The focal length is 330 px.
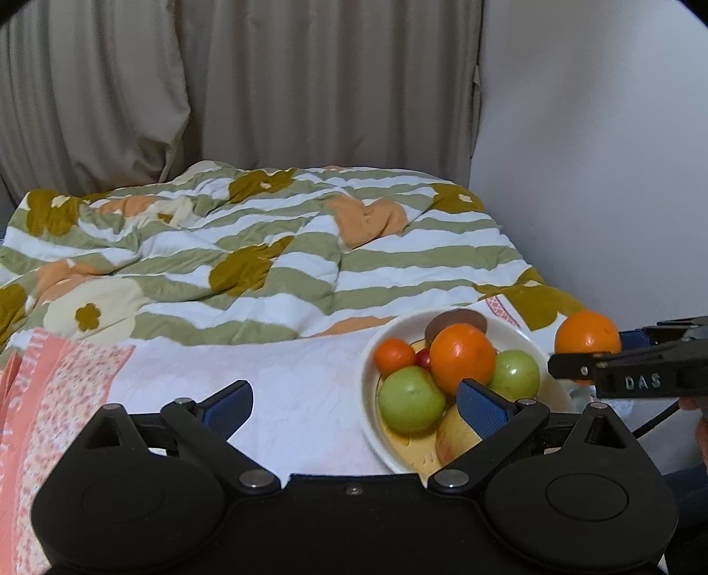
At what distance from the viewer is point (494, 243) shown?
2.626 ft

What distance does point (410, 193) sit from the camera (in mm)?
977

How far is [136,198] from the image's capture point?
84.5cm

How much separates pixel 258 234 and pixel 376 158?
75.5 centimetres

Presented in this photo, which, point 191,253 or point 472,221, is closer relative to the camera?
point 191,253

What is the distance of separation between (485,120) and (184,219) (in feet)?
3.62

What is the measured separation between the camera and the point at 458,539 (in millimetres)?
44

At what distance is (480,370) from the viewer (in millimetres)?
241

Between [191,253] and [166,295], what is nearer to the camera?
[166,295]

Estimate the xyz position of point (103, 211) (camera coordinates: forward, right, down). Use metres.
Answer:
(0.759, -0.761, -0.294)

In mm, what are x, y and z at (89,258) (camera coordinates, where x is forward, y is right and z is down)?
(661, -704, -132)

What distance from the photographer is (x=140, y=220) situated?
0.78m

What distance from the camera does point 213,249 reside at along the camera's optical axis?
28.85 inches

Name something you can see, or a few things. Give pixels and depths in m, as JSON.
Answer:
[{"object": "cloth", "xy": [288, 376], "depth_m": 0.306}]

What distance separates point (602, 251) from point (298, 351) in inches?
30.73

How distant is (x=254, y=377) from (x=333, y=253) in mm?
470

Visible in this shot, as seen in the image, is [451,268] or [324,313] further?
[451,268]

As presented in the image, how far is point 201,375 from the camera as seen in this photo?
0.984 ft
